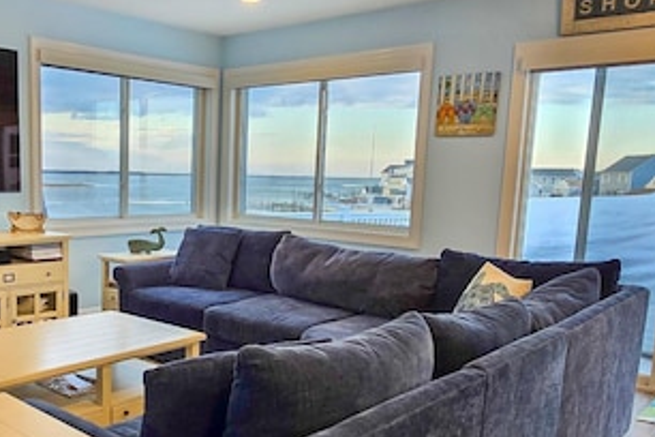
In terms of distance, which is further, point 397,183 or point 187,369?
point 397,183

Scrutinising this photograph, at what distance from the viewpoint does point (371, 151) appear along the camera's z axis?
5.39m

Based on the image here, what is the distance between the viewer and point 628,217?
4.38m

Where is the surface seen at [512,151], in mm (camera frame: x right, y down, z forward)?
(1170, -421, 4573)

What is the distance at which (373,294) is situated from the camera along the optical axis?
3.87 metres

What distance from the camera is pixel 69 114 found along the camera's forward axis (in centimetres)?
488

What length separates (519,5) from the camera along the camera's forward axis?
4542mm

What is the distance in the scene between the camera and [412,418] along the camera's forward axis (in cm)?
144

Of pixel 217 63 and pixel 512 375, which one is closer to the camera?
pixel 512 375

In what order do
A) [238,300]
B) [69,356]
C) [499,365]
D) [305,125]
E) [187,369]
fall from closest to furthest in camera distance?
1. [187,369]
2. [499,365]
3. [69,356]
4. [238,300]
5. [305,125]

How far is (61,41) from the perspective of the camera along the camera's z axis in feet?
15.0

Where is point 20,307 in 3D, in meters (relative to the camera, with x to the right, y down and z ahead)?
(-2.02, 0.58, 3.85)

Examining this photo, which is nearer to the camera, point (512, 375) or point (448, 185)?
point (512, 375)

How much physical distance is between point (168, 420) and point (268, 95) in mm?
4792

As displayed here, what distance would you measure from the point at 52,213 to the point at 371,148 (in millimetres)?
2618

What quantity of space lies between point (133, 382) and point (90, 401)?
1.14 feet

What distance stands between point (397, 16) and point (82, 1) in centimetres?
231

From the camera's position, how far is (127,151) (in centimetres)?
538

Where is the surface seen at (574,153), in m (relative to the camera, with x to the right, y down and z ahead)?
(1.53, -0.39, 4.53)

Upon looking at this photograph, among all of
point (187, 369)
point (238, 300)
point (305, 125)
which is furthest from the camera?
point (305, 125)

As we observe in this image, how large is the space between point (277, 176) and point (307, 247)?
180 centimetres

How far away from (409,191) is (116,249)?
97.0 inches

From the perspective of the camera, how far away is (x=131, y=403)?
2.61 metres
